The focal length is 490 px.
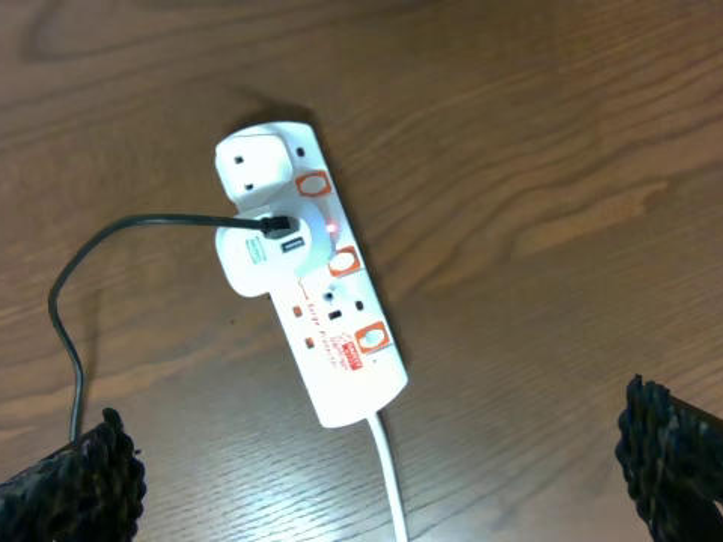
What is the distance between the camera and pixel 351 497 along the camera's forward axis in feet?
1.144

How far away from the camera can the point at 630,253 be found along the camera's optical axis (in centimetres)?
34.7

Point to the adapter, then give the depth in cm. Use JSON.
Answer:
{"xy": [250, 259], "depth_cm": 29.0}

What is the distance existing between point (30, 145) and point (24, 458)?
0.225 m

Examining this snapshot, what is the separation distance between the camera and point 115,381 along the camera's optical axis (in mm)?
348

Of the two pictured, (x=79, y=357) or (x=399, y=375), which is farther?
(x=79, y=357)

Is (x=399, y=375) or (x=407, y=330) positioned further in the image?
(x=407, y=330)

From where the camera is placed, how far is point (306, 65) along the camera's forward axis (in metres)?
0.346

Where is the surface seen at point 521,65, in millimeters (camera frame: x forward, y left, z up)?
(346, -115, 147)

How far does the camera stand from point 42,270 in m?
0.347

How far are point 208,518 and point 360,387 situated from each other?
15.2cm

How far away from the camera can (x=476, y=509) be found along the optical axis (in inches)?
13.74

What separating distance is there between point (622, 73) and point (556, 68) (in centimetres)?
4.8

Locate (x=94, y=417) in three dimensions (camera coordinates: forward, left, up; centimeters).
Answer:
(34.8, 19.1, -10.5)

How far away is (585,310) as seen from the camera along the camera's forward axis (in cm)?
34.8

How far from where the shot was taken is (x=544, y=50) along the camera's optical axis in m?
0.346

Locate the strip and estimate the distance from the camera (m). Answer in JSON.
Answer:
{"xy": [321, 307], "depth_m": 0.321}

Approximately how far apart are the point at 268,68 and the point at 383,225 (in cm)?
13.8
